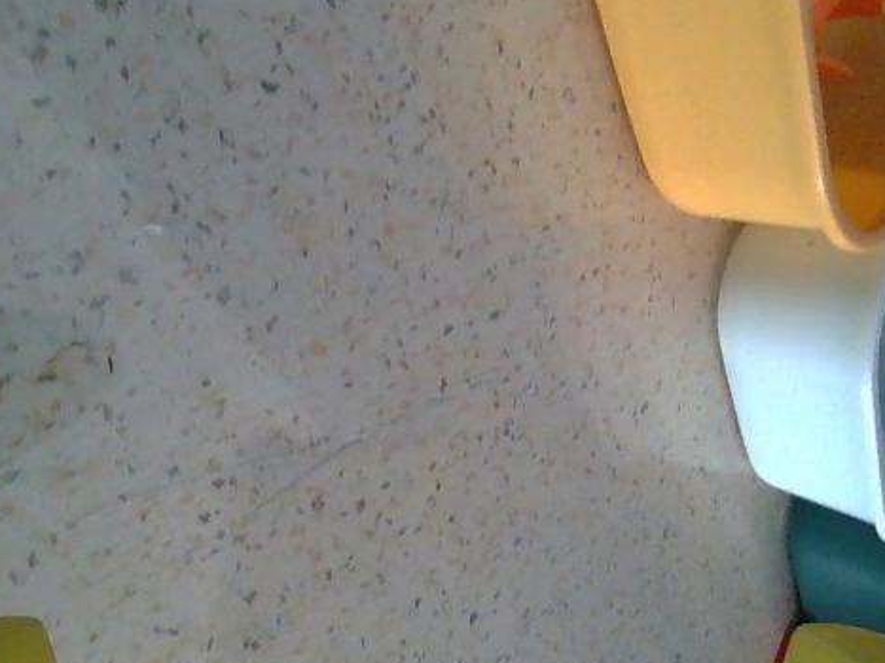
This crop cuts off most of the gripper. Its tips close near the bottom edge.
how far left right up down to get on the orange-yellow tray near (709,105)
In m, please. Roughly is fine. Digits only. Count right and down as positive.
0.08, -0.05
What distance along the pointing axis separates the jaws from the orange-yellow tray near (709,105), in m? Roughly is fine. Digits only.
0.15
